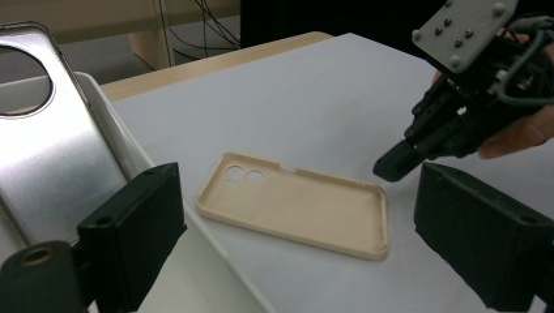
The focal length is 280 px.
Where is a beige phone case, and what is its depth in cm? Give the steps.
Position in the image: (294, 201)
Edges: (206, 181), (388, 226)
Size in the image = √((388 − 206)² + (226 − 181)²) = 187 px
Physical size ≈ 17.0 cm
Depth = focal length × physical size / size in the image = 280 × 17.0 / 187 = 25.5 cm
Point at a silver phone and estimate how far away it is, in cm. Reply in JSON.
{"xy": [46, 149], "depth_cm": 21.6}
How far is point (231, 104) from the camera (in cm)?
38.9
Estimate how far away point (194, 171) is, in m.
0.28
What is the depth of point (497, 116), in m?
0.20
